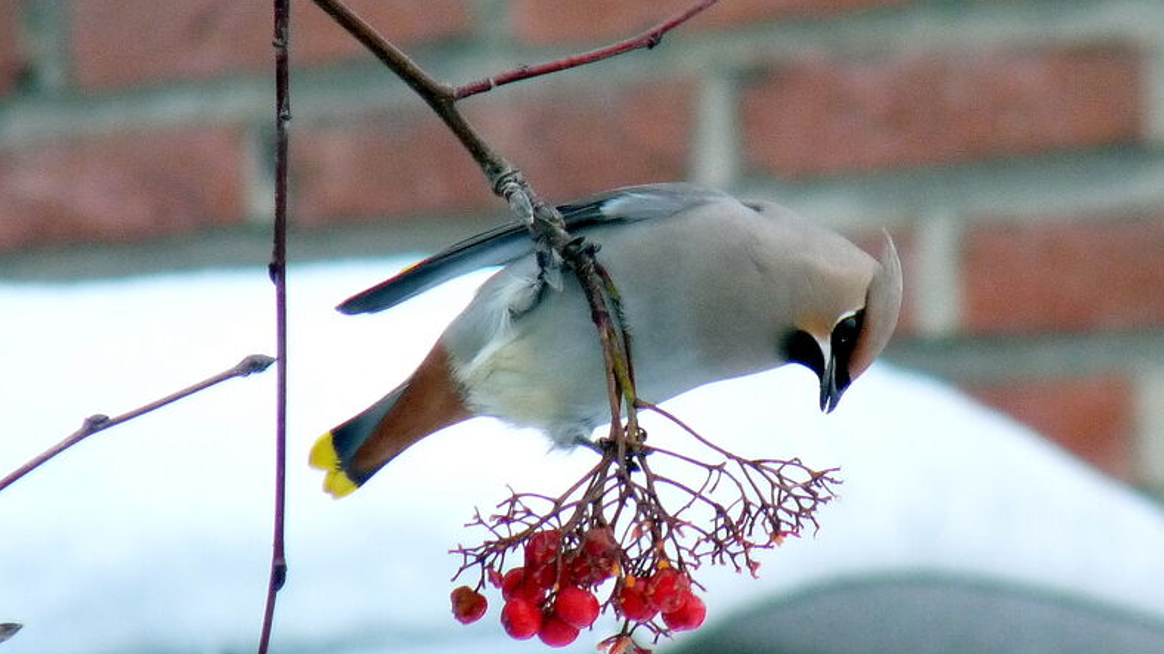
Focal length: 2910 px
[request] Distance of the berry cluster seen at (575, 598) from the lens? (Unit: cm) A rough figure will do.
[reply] Roughly 79 centimetres
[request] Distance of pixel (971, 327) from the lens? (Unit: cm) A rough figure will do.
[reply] Roughly 142 centimetres
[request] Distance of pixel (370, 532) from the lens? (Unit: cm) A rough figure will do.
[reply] Roughly 102 centimetres
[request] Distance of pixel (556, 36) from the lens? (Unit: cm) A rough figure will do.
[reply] Roughly 144 centimetres
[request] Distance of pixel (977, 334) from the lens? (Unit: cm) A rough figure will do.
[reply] Roughly 142 centimetres
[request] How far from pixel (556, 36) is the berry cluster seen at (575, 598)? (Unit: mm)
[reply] Roughly 672 millimetres
